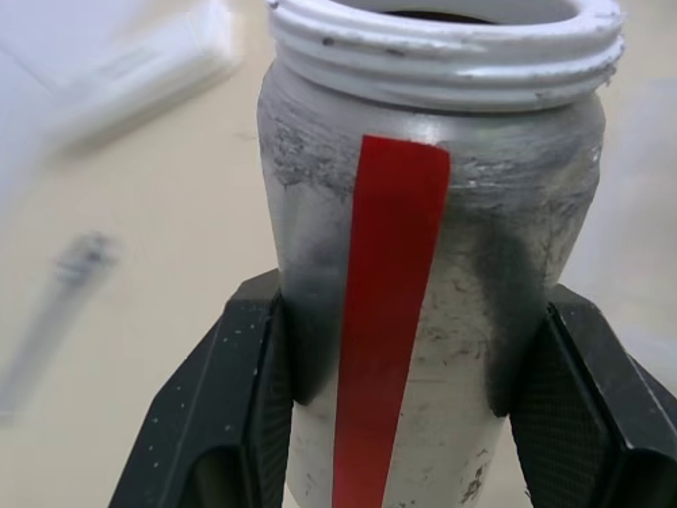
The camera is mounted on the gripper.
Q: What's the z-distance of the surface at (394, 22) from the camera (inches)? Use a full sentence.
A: In camera coordinates, the surface at (394, 22) has a depth of 2 inches.
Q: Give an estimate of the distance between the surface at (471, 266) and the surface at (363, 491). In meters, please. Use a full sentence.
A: From the surface at (471, 266) to the surface at (363, 491) it is 0.05 meters.
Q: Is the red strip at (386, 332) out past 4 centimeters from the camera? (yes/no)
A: Yes
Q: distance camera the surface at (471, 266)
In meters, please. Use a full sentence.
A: The estimated depth of the surface at (471, 266) from the camera is 0.06 meters.
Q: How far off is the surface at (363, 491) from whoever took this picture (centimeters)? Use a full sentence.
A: From where the picture was taken, the surface at (363, 491) is about 9 centimeters away.
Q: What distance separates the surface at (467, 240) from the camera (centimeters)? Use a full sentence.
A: The distance between the lens and the surface at (467, 240) is 6 centimeters.
